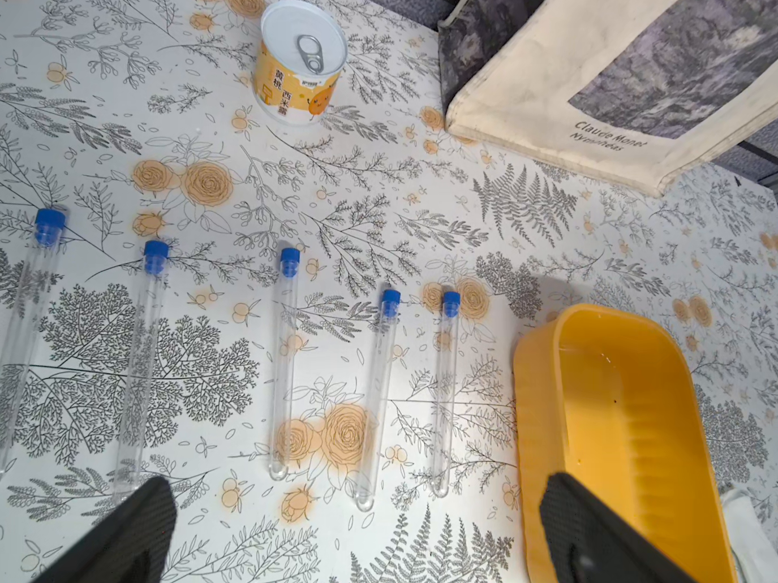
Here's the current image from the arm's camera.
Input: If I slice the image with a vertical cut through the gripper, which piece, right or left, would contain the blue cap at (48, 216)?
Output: left
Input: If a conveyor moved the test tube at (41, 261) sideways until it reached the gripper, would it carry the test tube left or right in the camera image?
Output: right
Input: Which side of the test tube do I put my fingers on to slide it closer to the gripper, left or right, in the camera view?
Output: left
